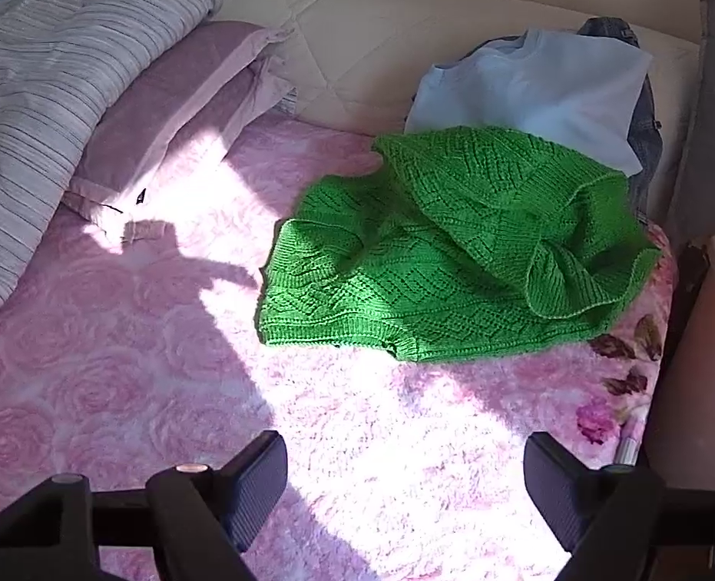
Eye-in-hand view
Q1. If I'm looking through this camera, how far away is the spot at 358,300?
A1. about 0.754 meters

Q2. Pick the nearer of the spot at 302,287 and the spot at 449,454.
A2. the spot at 449,454

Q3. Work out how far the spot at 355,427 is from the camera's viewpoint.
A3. about 0.643 meters

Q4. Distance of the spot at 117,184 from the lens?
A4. about 0.778 meters

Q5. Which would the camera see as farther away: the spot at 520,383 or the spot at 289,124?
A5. the spot at 289,124

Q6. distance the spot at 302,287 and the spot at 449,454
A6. about 0.315 meters

